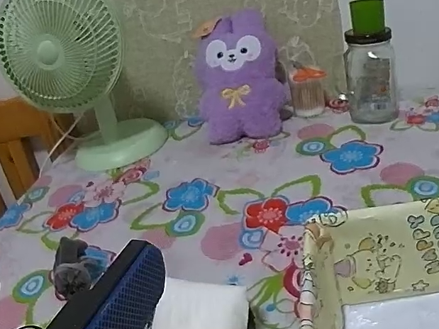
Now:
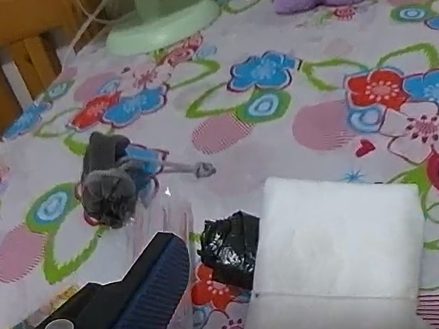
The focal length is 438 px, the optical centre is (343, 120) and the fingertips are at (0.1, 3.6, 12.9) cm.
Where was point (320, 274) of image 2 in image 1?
out of view
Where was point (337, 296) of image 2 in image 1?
out of view
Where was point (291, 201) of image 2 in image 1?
[173, 290]
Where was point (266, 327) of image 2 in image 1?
out of view
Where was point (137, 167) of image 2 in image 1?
[92, 264]
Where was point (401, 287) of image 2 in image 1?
out of view
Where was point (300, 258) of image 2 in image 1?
[173, 324]
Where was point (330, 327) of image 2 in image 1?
out of view
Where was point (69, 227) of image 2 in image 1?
[44, 300]
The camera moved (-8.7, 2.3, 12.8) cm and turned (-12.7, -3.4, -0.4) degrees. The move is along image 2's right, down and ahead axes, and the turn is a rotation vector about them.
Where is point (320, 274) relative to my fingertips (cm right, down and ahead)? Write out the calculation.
Same point in image 1: out of view, so can't triangulate
Depth by eye ≈ 17.0 cm
Right of the camera ≈ -0.9 cm
Down from the camera ≈ 6.2 cm
From the fingertips = (right, down, depth) − fingertips = (-0.9, 6.2, 17.0) − (0.1, 3.6, 12.9) = (-1.0, 2.6, 4.1) cm
Between the fingers? no
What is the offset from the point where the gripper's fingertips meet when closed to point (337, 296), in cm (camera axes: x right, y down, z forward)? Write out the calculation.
Same point in image 1: out of view, so can't triangulate
Depth by eye ≈ 16.4 cm
Right of the camera ≈ -0.2 cm
Down from the camera ≈ 7.0 cm
From the fingertips = (right, down, depth) − fingertips = (-0.2, 7.0, 16.4) − (0.1, 3.6, 12.9) = (-0.3, 3.4, 3.5) cm
Between the fingers? no
